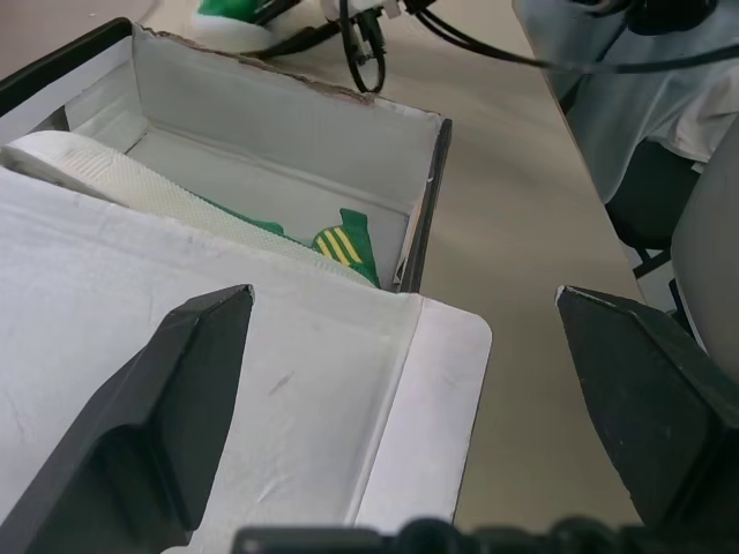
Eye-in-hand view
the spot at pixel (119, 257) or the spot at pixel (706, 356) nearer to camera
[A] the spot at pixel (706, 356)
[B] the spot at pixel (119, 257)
A
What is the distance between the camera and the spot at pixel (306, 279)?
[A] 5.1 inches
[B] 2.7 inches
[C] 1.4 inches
A
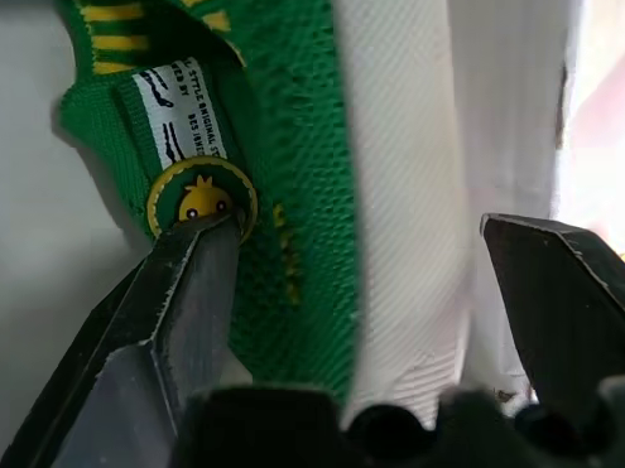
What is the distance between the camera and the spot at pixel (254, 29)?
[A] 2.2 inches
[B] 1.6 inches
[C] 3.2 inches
C
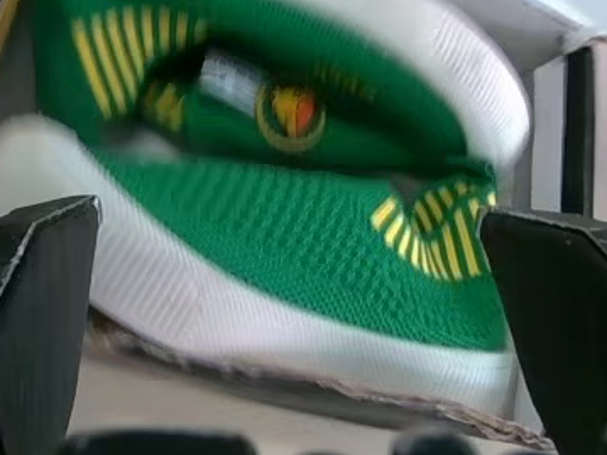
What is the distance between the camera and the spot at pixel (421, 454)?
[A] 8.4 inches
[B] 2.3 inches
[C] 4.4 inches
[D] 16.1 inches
B
